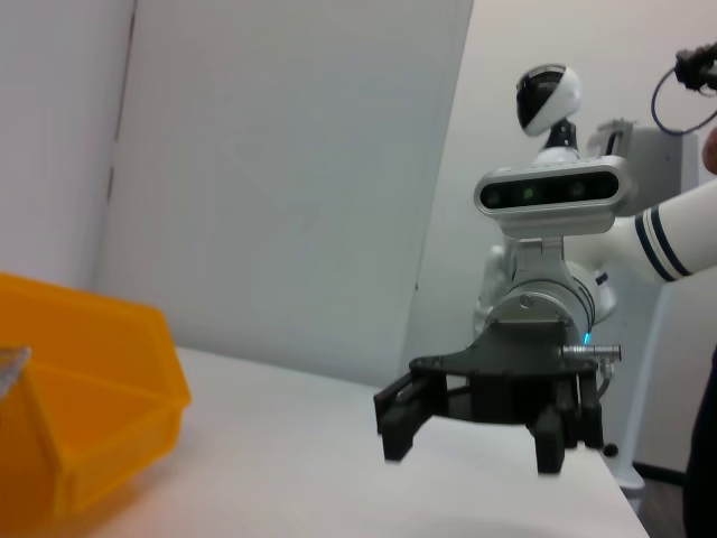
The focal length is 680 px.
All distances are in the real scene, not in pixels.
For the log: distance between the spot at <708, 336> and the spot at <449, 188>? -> roughly 1.12 m
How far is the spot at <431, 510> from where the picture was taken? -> Somewhere near 0.53 m.
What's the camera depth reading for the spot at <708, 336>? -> Around 2.60 m.
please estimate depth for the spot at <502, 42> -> It's about 2.54 m away.
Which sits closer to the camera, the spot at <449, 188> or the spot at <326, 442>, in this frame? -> The spot at <326, 442> is in front.
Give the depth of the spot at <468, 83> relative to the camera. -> Approximately 2.57 m.
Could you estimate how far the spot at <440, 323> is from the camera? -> Roughly 2.63 m from the viewpoint.
